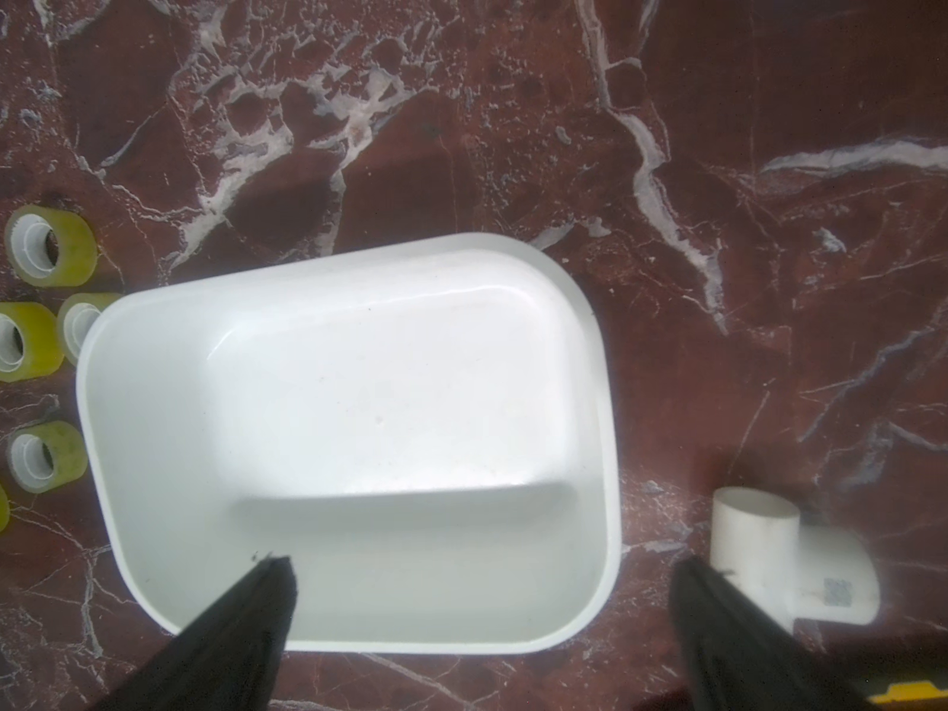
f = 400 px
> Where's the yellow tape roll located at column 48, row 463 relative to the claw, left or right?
My answer: left.
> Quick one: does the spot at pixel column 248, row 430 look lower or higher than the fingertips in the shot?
In the shot, the spot at pixel column 248, row 430 appears higher than the fingertips.
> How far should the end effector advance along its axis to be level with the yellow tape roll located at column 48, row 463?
The yellow tape roll located at column 48, row 463 is 15.6 cm ahead.
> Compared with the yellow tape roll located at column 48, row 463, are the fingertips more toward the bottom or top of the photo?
The fingertips are closer to the bottom edge than the yellow tape roll located at column 48, row 463.
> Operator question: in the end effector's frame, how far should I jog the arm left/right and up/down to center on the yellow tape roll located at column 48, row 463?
Aligning the claw with the yellow tape roll located at column 48, row 463 in the gripper frame takes 30.9 cm to the left and 10.7 cm down.
